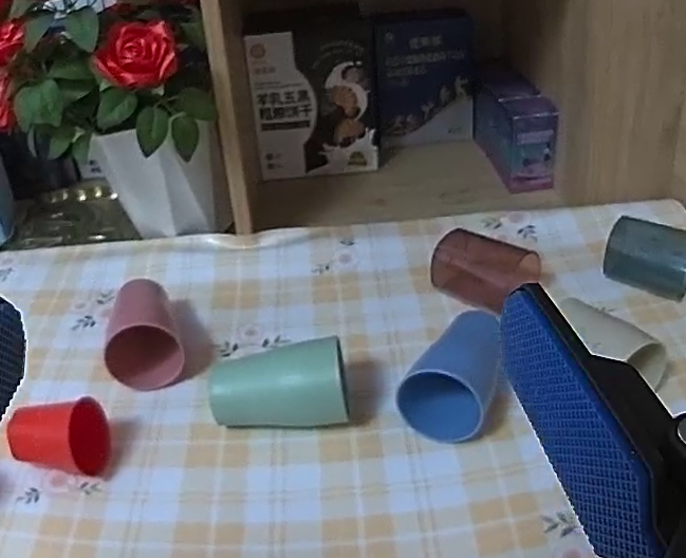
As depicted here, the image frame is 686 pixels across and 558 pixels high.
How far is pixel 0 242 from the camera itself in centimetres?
83.2

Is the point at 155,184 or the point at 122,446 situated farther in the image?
the point at 155,184

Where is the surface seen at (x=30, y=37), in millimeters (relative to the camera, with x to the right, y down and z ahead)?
(-297, -221, 538)

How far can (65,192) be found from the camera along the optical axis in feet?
3.096

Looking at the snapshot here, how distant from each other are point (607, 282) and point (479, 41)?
500 millimetres

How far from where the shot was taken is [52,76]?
1.857 ft

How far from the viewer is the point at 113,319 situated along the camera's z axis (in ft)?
1.832

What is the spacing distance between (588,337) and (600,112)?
1.053ft

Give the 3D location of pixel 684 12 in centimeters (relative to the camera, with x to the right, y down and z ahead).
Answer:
(40.5, -27.8, 63.5)

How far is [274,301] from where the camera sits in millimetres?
669

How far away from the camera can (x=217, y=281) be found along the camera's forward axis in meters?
0.702

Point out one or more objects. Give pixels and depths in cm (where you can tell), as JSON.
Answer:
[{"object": "pink cup", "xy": [143, 335], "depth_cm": 59.2}, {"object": "blue cup", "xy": [451, 377]}, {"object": "grey cup", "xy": [649, 258], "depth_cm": 60.5}, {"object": "red cup", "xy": [60, 434], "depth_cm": 44.9}, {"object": "brown cup", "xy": [481, 263], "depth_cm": 60.9}, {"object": "green cup", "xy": [280, 384], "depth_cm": 49.5}]

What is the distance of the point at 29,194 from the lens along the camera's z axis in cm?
93.1

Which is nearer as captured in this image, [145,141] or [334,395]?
[334,395]

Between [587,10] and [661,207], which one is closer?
[587,10]

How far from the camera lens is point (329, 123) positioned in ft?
2.936

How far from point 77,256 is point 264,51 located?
36.4cm

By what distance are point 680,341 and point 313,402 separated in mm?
349
